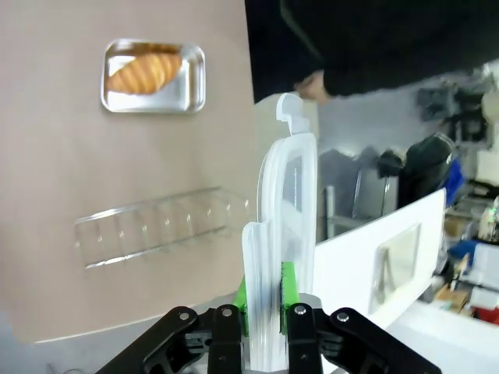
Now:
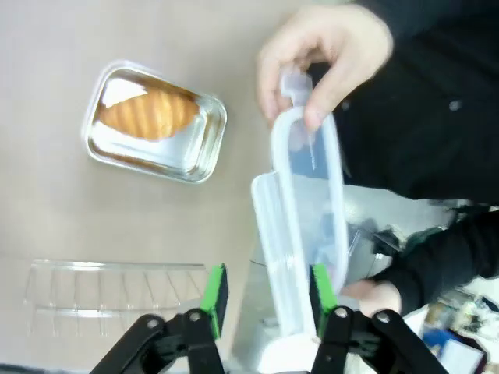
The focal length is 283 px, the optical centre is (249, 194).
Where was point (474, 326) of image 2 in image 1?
[497, 232]
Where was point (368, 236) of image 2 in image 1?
[371, 164]
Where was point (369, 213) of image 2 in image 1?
[365, 141]
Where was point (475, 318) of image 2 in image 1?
[498, 224]
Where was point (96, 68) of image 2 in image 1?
[94, 51]
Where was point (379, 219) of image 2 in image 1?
[376, 145]
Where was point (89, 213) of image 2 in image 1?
[116, 162]
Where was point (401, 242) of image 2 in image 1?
[403, 159]
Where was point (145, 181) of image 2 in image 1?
[154, 125]
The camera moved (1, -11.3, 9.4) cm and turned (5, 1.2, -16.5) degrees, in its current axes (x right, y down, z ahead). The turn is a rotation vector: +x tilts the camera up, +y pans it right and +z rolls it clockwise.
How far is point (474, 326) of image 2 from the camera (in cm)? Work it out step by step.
In image 1: (497, 232)
Lens distortion: too large to triangulate
Estimated depth ≈ 328.9 cm
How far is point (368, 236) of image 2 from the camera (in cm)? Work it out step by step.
In image 1: (371, 164)
Lens distortion: too large to triangulate
Estimated depth ≈ 216.5 cm
